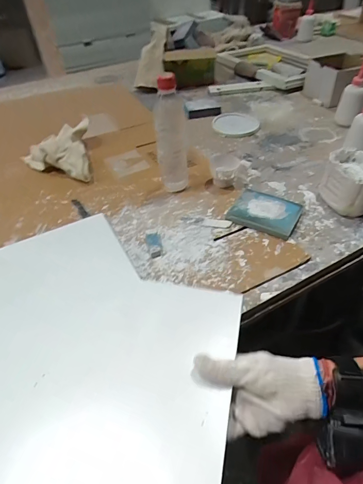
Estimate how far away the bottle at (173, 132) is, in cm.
62.1
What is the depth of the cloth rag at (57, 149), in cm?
76.4
